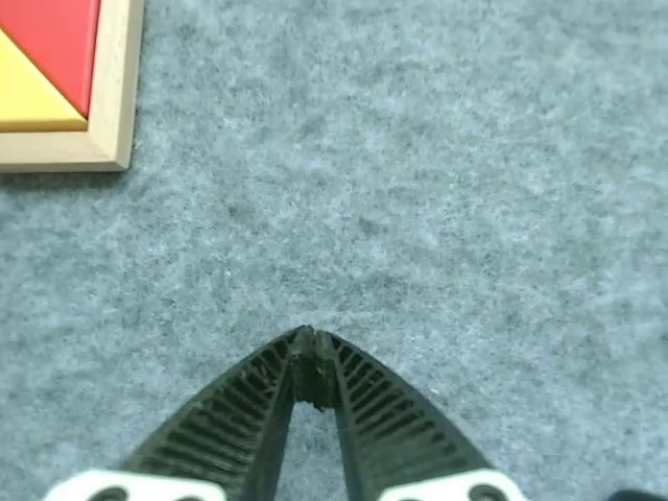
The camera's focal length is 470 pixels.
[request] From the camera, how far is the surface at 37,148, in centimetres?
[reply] Roughly 14.0 cm.
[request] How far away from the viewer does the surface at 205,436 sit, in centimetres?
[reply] Its depth is about 8.8 cm.
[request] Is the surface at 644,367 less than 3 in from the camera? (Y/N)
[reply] N
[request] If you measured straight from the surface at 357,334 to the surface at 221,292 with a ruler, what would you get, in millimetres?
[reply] About 42 mm apart.
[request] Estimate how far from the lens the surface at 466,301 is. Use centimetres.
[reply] Approximately 13.6 cm.
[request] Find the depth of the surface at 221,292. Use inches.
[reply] About 5.5 in from the camera.
